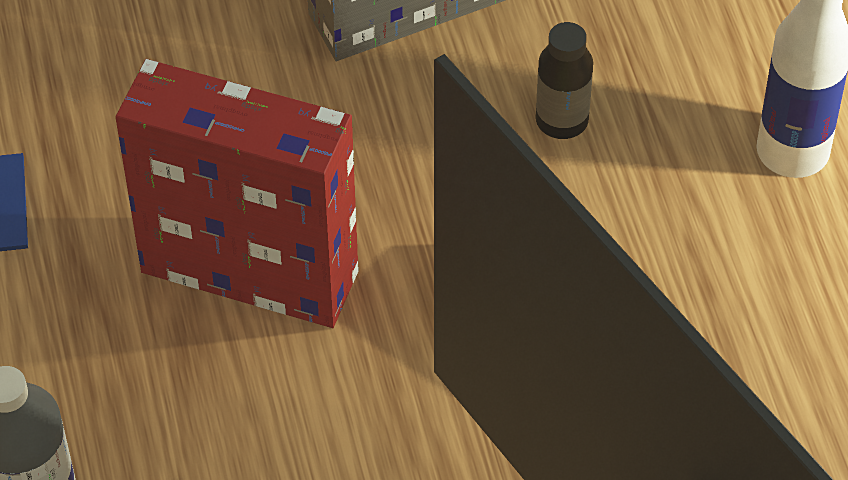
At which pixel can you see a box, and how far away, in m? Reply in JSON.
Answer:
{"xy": [240, 191], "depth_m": 1.888}

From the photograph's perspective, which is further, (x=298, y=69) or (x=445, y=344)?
(x=298, y=69)

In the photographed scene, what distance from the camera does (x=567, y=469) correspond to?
1752mm

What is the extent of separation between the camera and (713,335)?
1.996 m

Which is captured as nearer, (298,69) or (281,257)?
(281,257)

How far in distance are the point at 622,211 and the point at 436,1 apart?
0.807 feet

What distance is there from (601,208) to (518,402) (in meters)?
0.336

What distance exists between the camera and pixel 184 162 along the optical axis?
6.176ft

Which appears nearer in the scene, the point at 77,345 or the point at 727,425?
the point at 727,425

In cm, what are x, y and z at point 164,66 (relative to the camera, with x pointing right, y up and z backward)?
(-19.1, 12.8, -189.0)

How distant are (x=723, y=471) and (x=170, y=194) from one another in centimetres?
56.9

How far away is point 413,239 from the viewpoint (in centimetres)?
204.9

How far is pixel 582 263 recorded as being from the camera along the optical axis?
61.07 inches

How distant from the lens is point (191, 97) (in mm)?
1874

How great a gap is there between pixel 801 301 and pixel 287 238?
41.2 centimetres

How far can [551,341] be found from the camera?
65.30 inches

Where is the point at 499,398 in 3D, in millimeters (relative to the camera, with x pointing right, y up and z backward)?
(53, -111, -1798)

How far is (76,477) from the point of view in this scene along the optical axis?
192.5 centimetres
